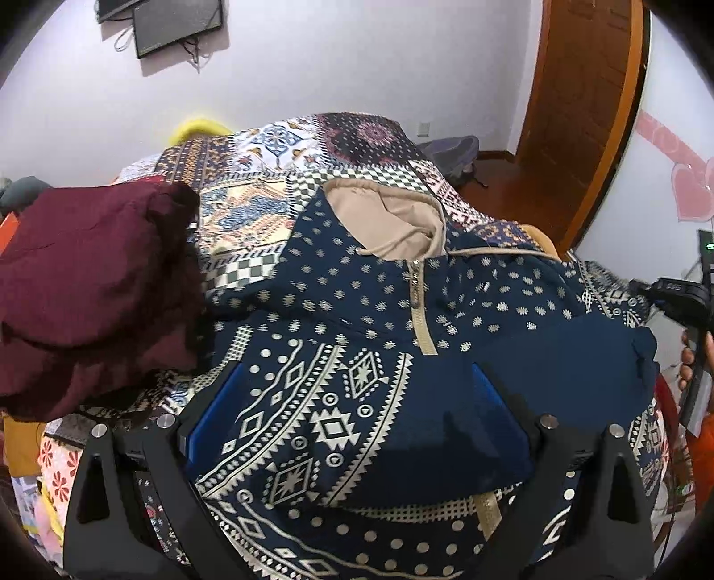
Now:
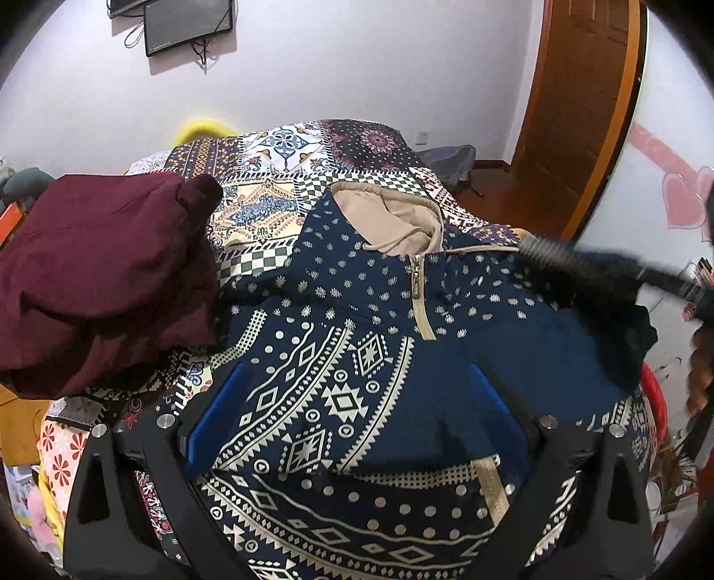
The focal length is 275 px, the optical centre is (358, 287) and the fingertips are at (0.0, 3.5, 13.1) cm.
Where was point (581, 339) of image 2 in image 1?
[595, 352]
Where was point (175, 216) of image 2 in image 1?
[145, 231]
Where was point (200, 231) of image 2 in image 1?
[179, 242]
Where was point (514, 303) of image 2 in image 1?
[523, 312]
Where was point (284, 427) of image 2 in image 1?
[269, 455]
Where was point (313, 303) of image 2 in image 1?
[302, 316]
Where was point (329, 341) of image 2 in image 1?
[318, 360]
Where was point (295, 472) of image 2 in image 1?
[279, 503]
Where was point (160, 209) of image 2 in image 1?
[132, 224]
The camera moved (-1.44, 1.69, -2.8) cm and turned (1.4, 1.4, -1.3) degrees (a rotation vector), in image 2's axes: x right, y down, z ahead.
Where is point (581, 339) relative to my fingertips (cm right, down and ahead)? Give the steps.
Same point in image 1: (595, 352)
Lens distortion: too large to triangulate
Estimated depth ~ 21.4 cm
Right of the camera ~ 23.4 cm
Down from the camera ~ 5.5 cm
Offset = (right, down, depth) - fingertips = (23.4, 5.5, 21.4) - (0.0, 3.5, 13.1) = (23.4, 2.0, 8.3) cm
Would closing now pinch that exact spot? no
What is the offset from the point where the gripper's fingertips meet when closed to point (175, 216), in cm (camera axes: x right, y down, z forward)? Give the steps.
Same point in image 1: (145, 231)
Lens distortion: too large to triangulate
Estimated depth ~ 17.5 cm
Right of the camera ~ -14.4 cm
Down from the camera ~ -5.6 cm
Offset = (right, down, depth) - fingertips = (-14.4, -5.6, 17.5) - (0.0, 3.5, 13.1) = (-14.4, -9.1, 4.4) cm
Would closing now pinch that exact spot? no
